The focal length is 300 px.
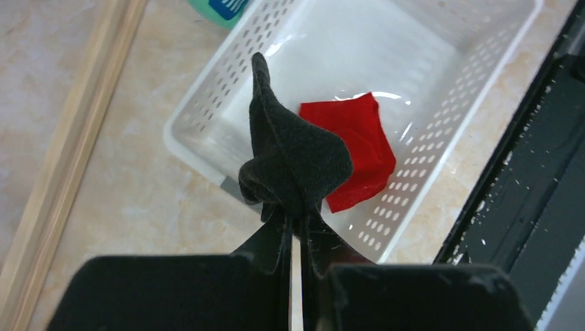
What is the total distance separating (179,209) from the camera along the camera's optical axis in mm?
316

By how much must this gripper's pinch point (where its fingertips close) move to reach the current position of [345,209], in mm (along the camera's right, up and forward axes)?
(52, -28, 171)

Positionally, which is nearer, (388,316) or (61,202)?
(388,316)

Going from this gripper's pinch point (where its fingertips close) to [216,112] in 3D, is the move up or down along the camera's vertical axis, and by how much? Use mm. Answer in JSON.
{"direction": "up", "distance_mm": 74}

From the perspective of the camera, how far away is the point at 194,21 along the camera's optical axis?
12.91 inches

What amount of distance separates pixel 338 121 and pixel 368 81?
0.241 ft

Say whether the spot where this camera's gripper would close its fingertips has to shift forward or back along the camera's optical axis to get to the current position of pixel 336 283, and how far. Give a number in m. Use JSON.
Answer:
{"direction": "back", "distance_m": 0.116}

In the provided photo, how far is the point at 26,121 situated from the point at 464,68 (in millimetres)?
472

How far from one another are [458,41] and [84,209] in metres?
0.45

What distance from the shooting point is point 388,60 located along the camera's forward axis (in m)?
0.33

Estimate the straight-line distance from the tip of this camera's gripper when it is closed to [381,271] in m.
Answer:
0.12

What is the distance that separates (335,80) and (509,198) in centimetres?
23.6

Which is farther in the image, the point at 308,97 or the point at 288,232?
the point at 308,97

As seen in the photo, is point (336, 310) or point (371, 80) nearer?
point (336, 310)

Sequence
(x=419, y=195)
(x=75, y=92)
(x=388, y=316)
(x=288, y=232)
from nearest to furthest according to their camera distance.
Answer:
(x=388, y=316)
(x=288, y=232)
(x=419, y=195)
(x=75, y=92)

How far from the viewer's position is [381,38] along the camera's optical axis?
0.33 m

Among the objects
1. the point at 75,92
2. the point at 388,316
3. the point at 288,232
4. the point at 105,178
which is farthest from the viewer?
the point at 105,178

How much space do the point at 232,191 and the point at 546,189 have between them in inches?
13.58

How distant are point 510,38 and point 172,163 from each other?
1.133 ft

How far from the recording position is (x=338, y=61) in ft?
1.08

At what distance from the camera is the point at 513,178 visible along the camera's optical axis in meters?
0.33

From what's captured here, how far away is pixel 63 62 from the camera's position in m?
0.32

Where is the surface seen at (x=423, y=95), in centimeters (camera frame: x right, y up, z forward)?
(14.2, 7.9, 33.3)

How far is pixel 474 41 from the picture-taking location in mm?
325

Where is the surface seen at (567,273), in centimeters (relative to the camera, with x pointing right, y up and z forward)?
(29.8, -11.9, 32.6)

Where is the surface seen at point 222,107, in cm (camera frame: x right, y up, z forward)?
(-7.8, 6.1, 31.2)

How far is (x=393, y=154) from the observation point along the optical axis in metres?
0.30
